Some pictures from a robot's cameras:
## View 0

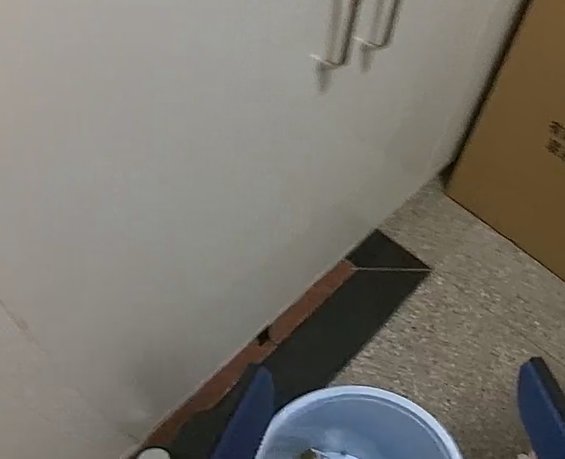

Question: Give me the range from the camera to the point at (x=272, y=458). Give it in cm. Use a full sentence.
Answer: The distance between the lens and the point at (x=272, y=458) is 52.4 cm.

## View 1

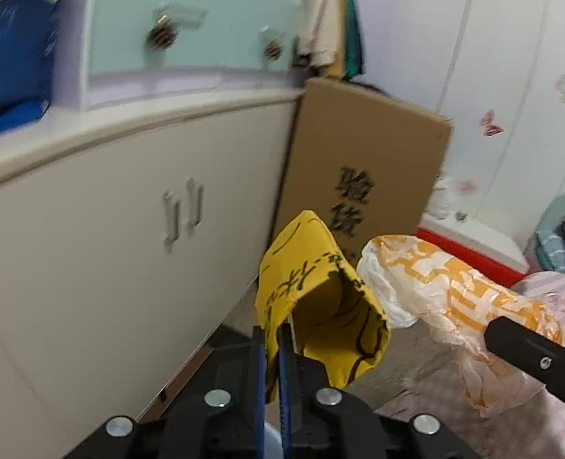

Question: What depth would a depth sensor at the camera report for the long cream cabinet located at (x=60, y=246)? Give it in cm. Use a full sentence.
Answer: The long cream cabinet located at (x=60, y=246) lies at roughly 31.7 cm from the camera.

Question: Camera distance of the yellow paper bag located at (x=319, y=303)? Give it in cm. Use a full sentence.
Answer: The depth of the yellow paper bag located at (x=319, y=303) is 14.5 cm.

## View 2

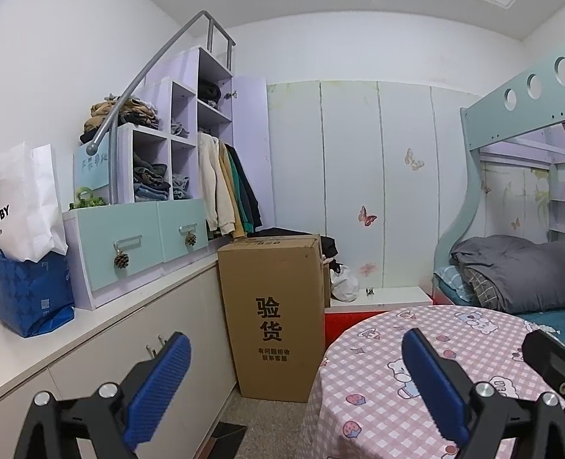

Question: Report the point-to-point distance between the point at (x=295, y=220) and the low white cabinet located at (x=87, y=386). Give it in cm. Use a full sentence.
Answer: A string stretched from the point at (x=295, y=220) to the low white cabinet located at (x=87, y=386) would measure 156.3 cm.

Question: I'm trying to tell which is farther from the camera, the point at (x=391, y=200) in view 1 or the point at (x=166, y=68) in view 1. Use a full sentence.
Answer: Of the point at (x=391, y=200) in view 1 and the point at (x=166, y=68) in view 1, the one with the larger depth is the point at (x=391, y=200) in view 1.

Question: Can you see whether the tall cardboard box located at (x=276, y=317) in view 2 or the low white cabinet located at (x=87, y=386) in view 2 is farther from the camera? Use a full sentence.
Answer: Between the tall cardboard box located at (x=276, y=317) in view 2 and the low white cabinet located at (x=87, y=386) in view 2, the object deeper in the scene is the tall cardboard box.

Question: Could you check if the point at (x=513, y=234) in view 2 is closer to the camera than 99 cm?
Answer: no

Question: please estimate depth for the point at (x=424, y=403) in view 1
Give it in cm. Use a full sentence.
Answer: The image puts the point at (x=424, y=403) in view 1 at a depth of 35.5 cm.

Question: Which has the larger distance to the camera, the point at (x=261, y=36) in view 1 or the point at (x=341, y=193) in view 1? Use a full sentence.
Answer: Of the point at (x=261, y=36) in view 1 and the point at (x=341, y=193) in view 1, the one with the larger depth is the point at (x=341, y=193) in view 1.

